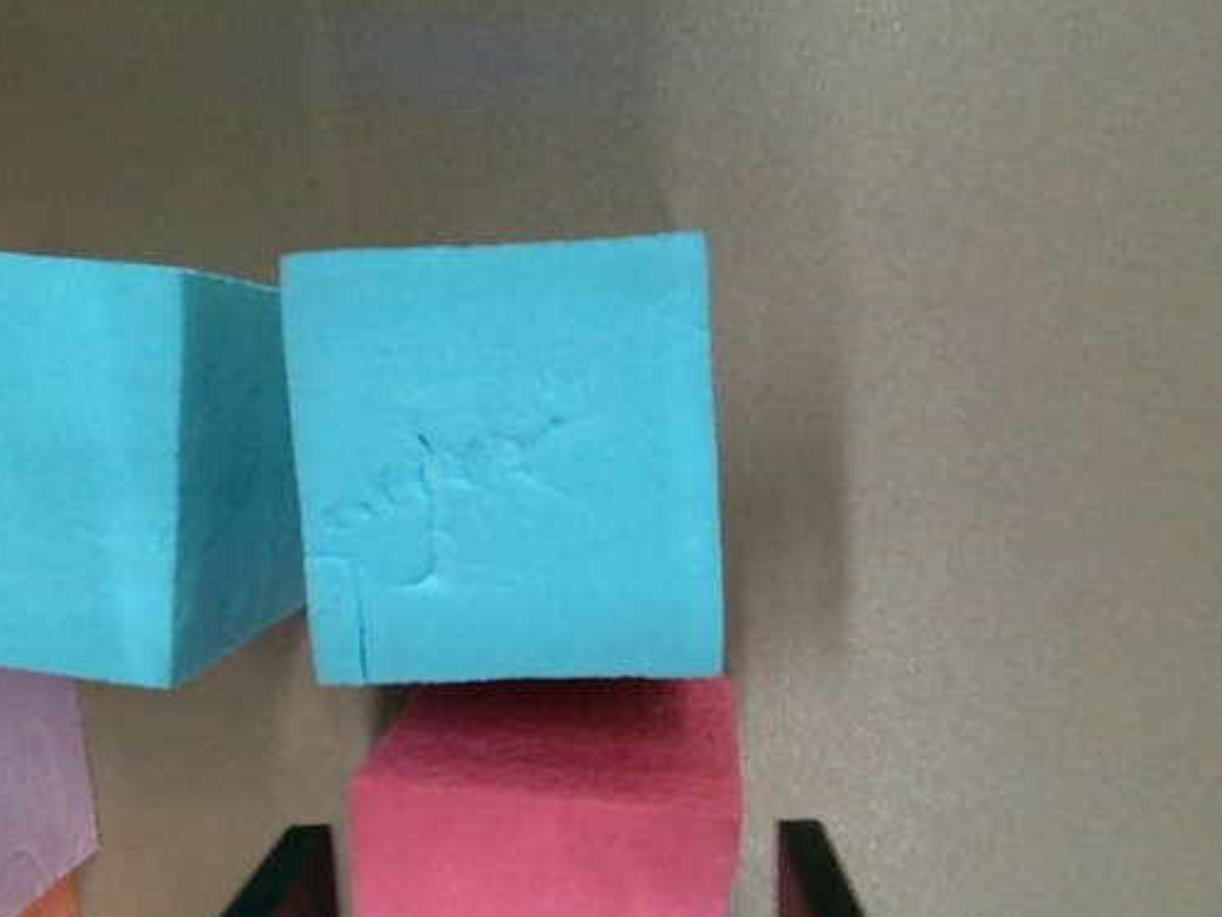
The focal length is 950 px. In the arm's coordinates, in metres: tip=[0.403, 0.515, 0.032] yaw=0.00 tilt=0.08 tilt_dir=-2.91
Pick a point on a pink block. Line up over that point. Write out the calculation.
Pink block: pixel (546, 825)
Spot straight below the gripper: (556, 849)
Offset right in the picture ≈ 0.002 m
Offset up in the picture ≈ 0.016 m
Picture right, in the arm's axes = (cos(yaw), sin(yaw)) = (cos(0.00), sin(0.00)) = (1.000, 0.000)
Picture up, in the arm's axes = (-sin(yaw), cos(yaw)) = (0.000, 1.000)
Move = offset right × picture right + offset up × picture up = 0.002 × (1.000, 0.000) + 0.016 × (0.000, 1.000) = (0.002, 0.016) m
New position = tip + move = (0.403, 0.515) + (0.002, 0.016) = (0.405, 0.531) m
Length of the move = √(0.002² + 0.016²) = 0.016 m
Lined up before moving (within 0.02 m)? 0.016 < 0.02, so yes
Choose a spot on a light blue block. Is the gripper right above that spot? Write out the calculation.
Light blue block: pixel (507, 426)
Spot straight below the gripper: (556, 849)
Offset right in the picture ≈ -0.002 m
Offset up in the picture ≈ 0.075 m
Picture right, in the arm's axes = (cos(yaw), sin(yaw)) = (cos(0.00), sin(0.00)) = (1.000, 0.000)
Picture up, in the arm's axes = (-sin(yaw), cos(yaw)) = (0.000, 1.000)
Move = offset right × picture right + offset up × picture up = -0.002 × (1.000, 0.000) + 0.075 × (0.000, 1.000) = (-0.002, 0.075) m
New position = tip + move = (0.403, 0.515) + (-0.002, 0.075) = (0.401, 0.590) m
Length of the move = √((-0.002)² + 0.075²) = 0.075 m
Lined up (within 0.02 m)? 0.075 ≥ 0.02, so no
